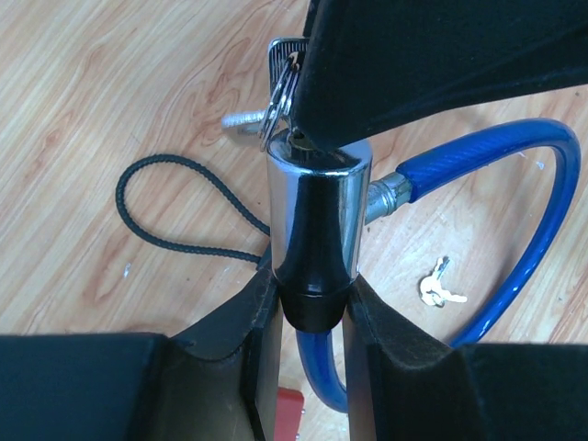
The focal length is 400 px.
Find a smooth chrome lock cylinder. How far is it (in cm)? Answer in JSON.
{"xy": [319, 179], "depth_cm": 8.6}
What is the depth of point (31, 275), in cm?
25.9
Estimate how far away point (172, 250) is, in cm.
26.9
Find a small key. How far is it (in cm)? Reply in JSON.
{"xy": [435, 294], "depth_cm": 28.8}
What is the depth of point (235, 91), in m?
0.28
